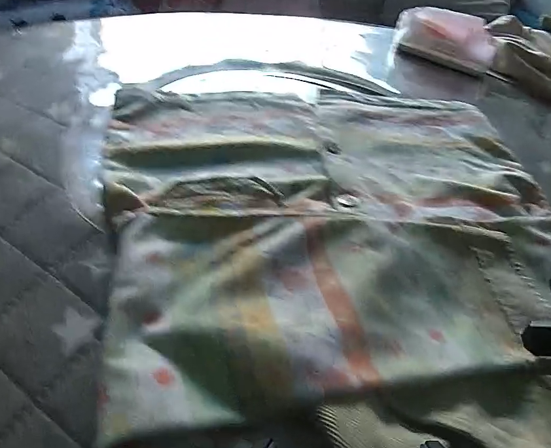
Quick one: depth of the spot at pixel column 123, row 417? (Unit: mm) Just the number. 165
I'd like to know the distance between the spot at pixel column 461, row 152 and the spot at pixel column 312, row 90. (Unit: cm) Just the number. 15
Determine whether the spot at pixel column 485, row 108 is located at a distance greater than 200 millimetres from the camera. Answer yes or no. Yes.
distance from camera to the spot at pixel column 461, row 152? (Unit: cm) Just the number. 39
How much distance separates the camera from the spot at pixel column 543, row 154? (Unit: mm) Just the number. 436
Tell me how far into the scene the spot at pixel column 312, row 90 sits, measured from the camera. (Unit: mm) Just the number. 451
